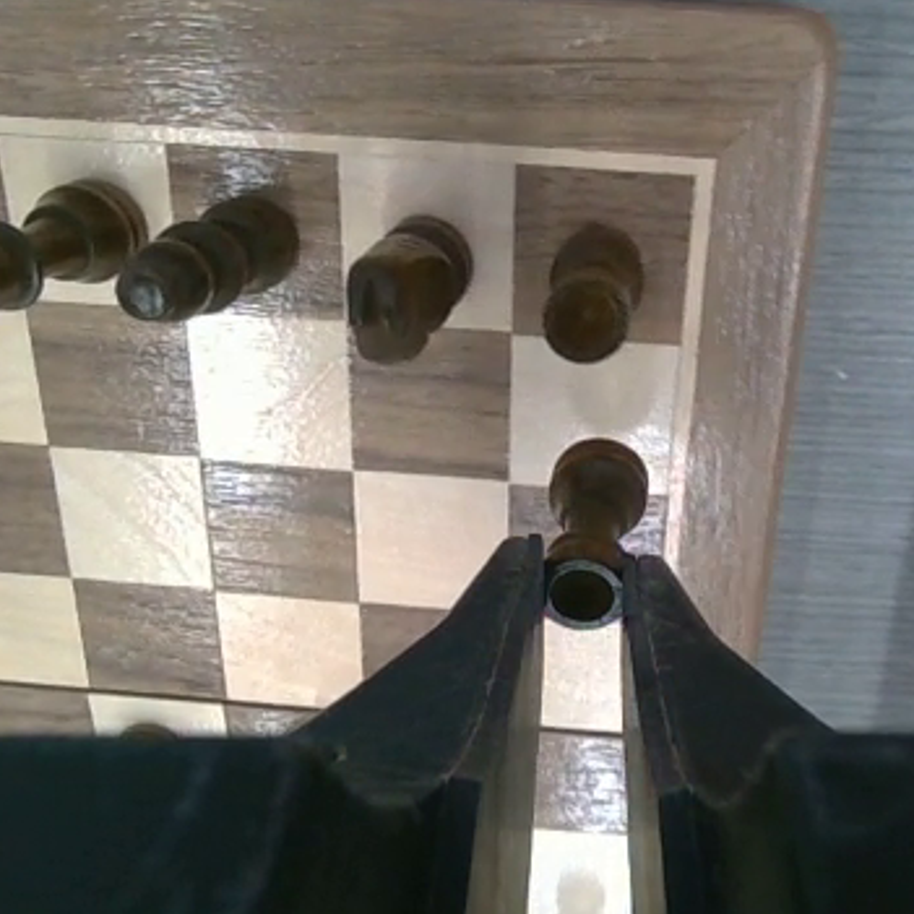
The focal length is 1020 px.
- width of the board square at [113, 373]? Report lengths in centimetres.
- 2.9 cm
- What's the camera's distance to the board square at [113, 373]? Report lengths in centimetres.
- 19.3 cm
